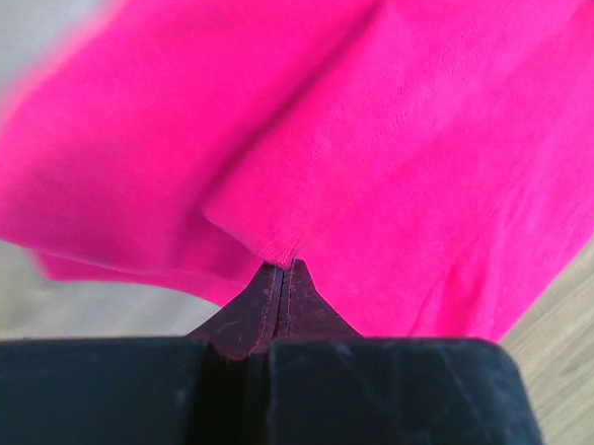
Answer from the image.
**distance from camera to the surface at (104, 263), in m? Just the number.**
0.165

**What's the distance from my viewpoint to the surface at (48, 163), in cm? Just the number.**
15.0

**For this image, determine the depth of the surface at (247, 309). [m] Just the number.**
0.093

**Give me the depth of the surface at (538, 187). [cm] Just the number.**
18.8

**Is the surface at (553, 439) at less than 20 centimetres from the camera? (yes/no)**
no

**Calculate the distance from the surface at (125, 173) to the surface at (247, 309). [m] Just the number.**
0.094

